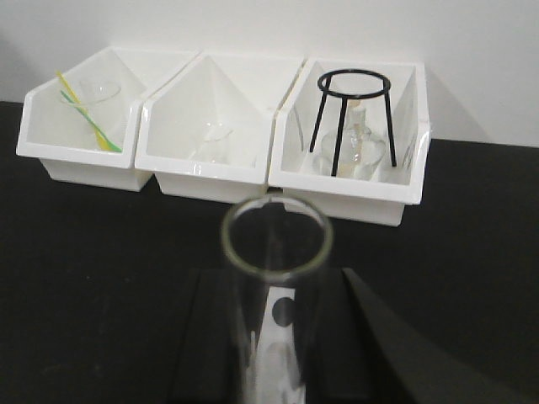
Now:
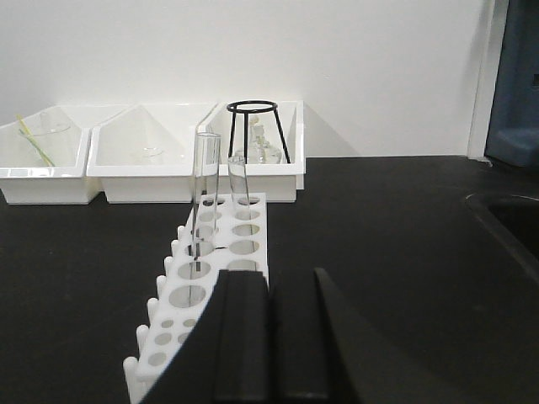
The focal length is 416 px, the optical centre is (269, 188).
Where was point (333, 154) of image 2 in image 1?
[454, 136]
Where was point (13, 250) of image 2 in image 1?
[47, 266]
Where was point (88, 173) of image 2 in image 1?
[137, 165]
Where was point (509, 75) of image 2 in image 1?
out of view
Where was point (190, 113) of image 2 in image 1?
[269, 69]
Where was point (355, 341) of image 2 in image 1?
on the gripper
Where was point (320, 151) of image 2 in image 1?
[436, 130]
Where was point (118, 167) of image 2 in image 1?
[172, 161]
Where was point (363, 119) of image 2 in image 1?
[509, 96]
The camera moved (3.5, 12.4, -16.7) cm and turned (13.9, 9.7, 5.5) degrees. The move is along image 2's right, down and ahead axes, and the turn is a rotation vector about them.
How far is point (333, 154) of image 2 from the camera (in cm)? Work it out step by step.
Same point in image 1: (454, 136)
Lens distortion: small
Without the rotation = (454, 136) rotated by (-13.9, -9.7, -5.5) degrees = (373, 224)
Parallax in y = 224 - 154 = 70 px
Pixels from centre = 224 - 188 = 36 px
Depth = (focal length × move down - pixels from centre × move ahead) / parallax = (416 × 12.4 - 36 × (-16.7)) / 70 = (5158.4 - (-601.2)) / 70 = 5759.6 / 70 = 82.3 cm
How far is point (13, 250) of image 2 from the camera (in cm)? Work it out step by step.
Same point in image 1: (47, 266)
Lens distortion: small
Without the rotation = (47, 266) rotated by (-13.9, -9.7, -5.5) degrees = (-65, 426)
Parallax in y = 426 - 250 = 176 px
Pixels from centre = 426 - 188 = 238 px
Depth = (focal length × move down - pixels from centre × move ahead) / parallax = (416 × 12.4 - 238 × (-16.7)) / 176 = (5158.4 - (-3974.6)) / 176 = 9133 / 176 = 51.9 cm
